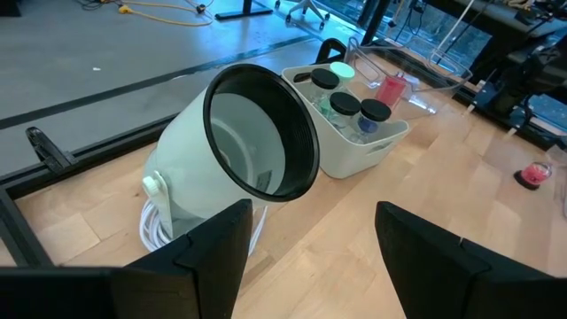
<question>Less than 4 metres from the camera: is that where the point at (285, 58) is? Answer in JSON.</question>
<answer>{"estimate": true}</answer>
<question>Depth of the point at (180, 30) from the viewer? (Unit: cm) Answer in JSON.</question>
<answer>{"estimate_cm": 236.6}</answer>
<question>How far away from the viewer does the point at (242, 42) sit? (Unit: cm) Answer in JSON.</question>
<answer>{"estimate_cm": 249.0}</answer>
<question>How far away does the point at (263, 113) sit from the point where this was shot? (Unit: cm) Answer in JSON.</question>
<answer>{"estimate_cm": 27.2}</answer>
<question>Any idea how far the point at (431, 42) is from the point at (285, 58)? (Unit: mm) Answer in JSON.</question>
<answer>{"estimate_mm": 1465}</answer>
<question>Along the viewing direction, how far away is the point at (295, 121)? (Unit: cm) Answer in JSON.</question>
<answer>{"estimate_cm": 25.8}</answer>
